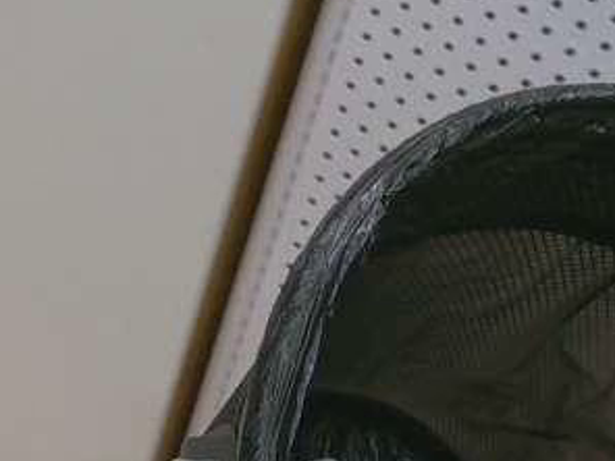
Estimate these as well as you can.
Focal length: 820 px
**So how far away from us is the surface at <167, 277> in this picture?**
about 612 mm

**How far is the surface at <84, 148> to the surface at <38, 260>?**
about 102 mm

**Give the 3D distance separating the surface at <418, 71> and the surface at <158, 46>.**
about 184 mm

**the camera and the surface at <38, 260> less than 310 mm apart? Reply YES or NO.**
NO

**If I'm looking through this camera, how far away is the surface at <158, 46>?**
about 591 mm

